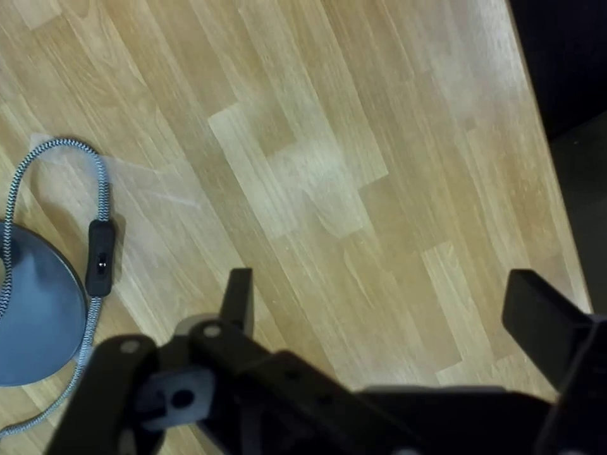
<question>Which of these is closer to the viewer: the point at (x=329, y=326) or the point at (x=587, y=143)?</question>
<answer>The point at (x=329, y=326) is in front.</answer>
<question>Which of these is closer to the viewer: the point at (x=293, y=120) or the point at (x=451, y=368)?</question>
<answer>The point at (x=293, y=120) is in front.</answer>
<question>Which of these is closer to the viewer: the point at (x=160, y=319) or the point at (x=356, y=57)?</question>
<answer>The point at (x=356, y=57) is in front.</answer>
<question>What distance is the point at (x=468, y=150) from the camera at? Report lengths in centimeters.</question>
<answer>35.9 cm, roughly.</answer>
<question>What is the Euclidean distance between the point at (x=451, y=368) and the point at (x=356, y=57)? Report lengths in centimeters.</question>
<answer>Around 28.0 cm.</answer>
